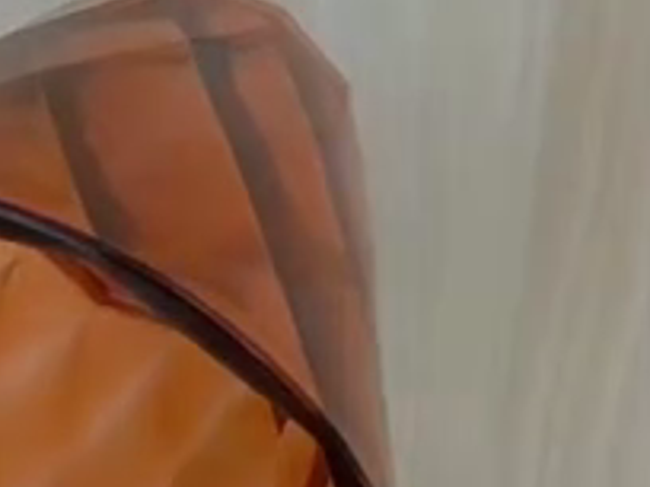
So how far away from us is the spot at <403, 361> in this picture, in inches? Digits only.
12.1
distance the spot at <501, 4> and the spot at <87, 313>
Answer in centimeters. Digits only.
19.0
